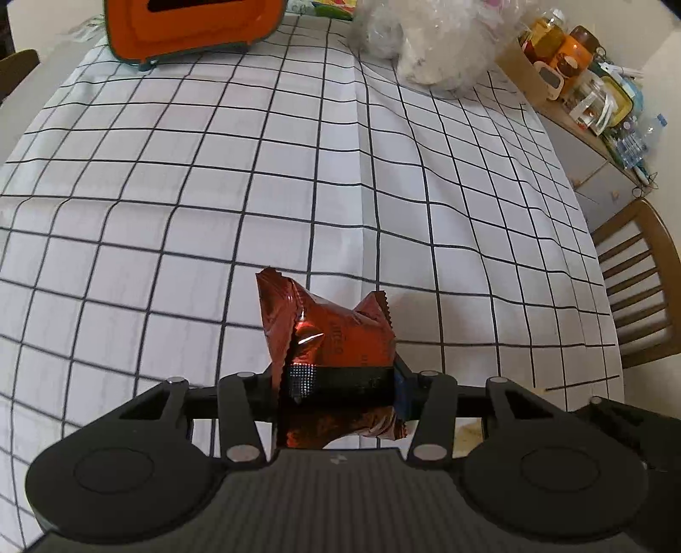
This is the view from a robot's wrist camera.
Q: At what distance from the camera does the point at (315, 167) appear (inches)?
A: 9.2 inches
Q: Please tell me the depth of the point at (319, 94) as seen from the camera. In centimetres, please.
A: 27.6 centimetres
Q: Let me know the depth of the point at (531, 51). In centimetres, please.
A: 40.9 centimetres
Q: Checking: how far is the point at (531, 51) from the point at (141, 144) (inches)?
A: 26.3 inches
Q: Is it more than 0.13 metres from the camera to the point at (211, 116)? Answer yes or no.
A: yes
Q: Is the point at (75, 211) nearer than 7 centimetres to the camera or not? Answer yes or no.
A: no
